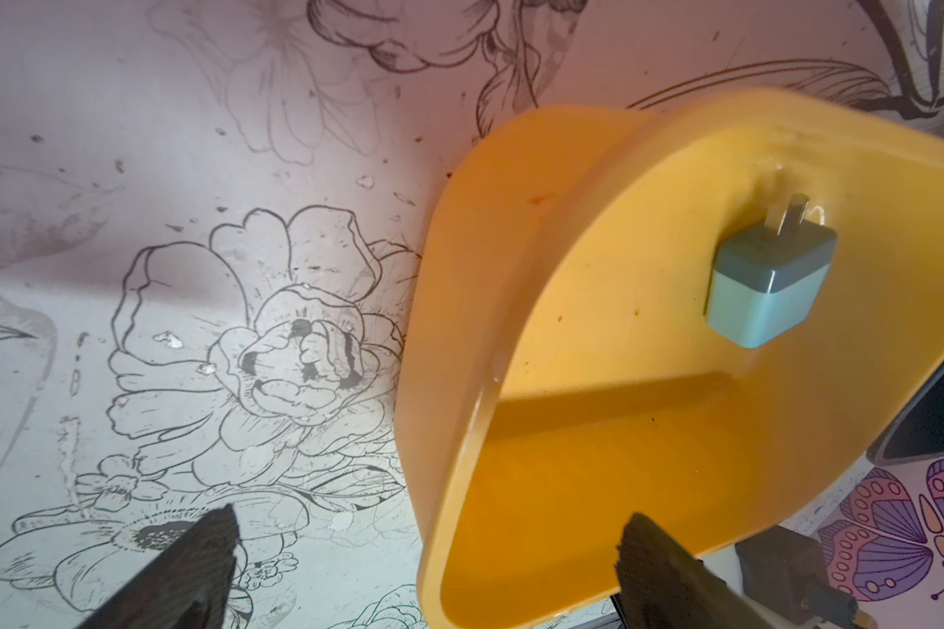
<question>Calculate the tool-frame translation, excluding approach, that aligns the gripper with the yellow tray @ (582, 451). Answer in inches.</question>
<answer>3.0 in to the right / 2.7 in down</answer>
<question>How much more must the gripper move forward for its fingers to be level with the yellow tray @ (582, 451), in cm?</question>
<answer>9.2 cm</answer>
